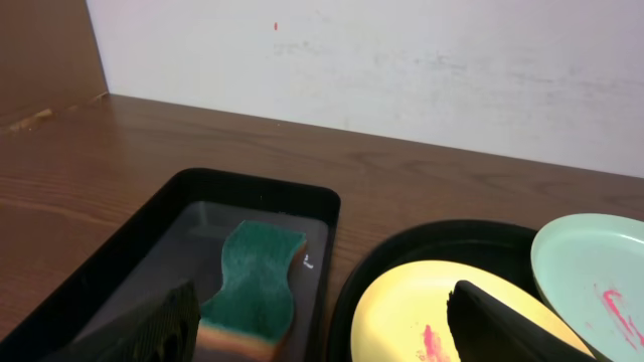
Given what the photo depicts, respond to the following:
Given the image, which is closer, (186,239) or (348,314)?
(348,314)

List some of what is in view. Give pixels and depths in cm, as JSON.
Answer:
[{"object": "yellow plate", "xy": [423, 301], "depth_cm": 29.0}]

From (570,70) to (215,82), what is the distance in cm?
59.3

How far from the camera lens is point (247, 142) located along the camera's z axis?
1.773ft

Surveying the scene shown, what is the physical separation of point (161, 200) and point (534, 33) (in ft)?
1.860

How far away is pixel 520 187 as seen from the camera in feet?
1.635

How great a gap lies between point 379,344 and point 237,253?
13.9 cm

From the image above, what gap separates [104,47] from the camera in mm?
610

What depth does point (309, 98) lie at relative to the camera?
1.921 feet

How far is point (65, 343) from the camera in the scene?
0.233 metres

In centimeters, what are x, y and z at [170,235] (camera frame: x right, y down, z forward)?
(-16.1, 5.7, 34.1)

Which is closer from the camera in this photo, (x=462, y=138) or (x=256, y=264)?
(x=256, y=264)

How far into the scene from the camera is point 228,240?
303 millimetres

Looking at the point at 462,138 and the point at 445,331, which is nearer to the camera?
the point at 445,331

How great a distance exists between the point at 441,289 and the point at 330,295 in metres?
0.102

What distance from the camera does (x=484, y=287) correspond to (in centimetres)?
29.4

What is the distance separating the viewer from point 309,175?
472 mm

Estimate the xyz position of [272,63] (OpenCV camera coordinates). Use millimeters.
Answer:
(-90, -202, 561)
